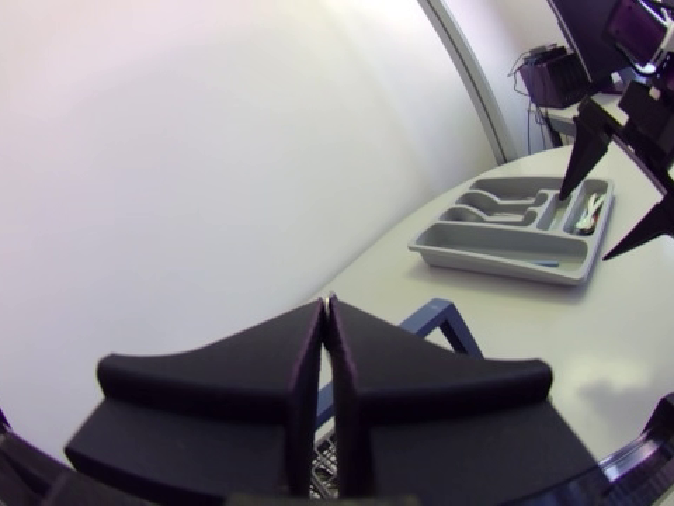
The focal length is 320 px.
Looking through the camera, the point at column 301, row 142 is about 0.761 m away.
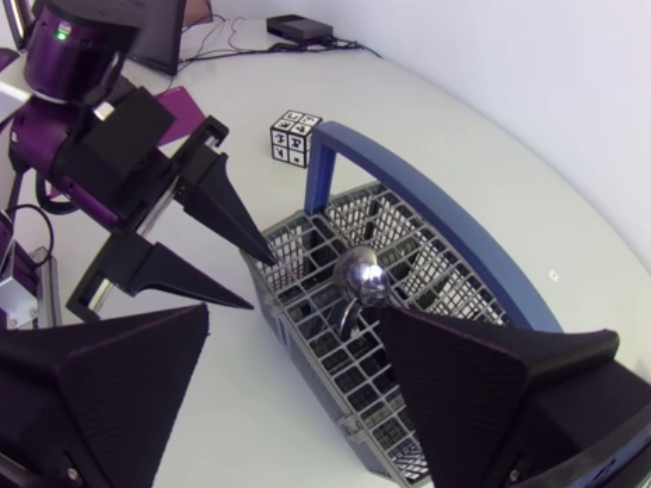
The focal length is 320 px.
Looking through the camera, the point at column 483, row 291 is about 0.228 m away.
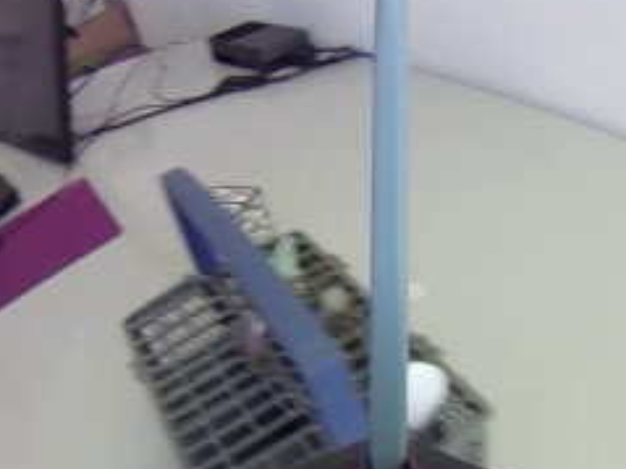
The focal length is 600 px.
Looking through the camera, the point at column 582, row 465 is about 0.350 m away.
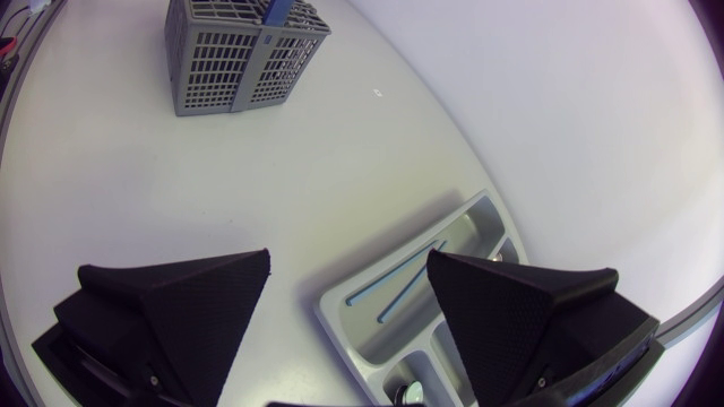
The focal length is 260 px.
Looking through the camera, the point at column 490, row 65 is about 0.536 m away.
